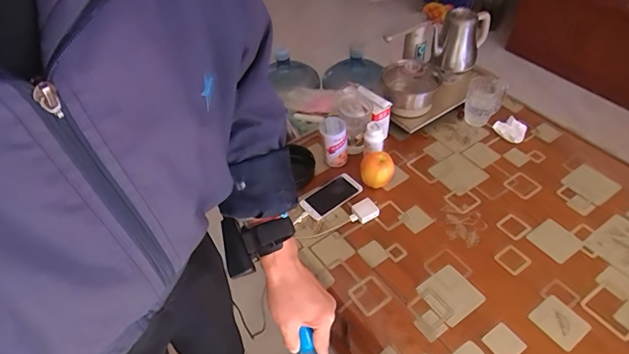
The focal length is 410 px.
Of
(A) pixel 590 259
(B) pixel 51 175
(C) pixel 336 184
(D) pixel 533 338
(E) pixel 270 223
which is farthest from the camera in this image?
(C) pixel 336 184

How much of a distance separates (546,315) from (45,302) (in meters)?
0.822

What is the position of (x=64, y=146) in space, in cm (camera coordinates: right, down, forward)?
(-12.6, -1.5, 20.7)

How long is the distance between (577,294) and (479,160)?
37.7 cm

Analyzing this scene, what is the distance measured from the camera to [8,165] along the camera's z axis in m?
0.188

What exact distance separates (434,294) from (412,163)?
14.59 inches

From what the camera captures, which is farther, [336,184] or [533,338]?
[336,184]

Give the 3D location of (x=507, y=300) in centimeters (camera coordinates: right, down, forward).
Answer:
(37.4, 23.9, 79.5)

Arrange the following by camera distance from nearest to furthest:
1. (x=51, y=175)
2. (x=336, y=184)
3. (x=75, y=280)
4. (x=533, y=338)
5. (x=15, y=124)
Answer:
(x=15, y=124)
(x=51, y=175)
(x=75, y=280)
(x=533, y=338)
(x=336, y=184)

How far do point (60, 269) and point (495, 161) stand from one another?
3.262 ft

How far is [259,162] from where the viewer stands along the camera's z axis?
0.448 m

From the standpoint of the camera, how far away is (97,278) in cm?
24.6

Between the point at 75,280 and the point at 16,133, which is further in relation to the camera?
the point at 75,280

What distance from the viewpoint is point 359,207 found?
961 mm

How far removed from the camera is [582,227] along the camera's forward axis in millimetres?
886

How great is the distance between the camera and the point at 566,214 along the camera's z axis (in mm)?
915

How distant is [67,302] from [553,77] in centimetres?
211.1

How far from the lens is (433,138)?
1.118 m

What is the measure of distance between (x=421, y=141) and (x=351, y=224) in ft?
1.113

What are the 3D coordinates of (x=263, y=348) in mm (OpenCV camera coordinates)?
(-151, 511, 1226)

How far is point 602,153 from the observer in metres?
1.016

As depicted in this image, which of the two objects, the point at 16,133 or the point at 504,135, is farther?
the point at 504,135

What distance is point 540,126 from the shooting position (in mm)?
1080
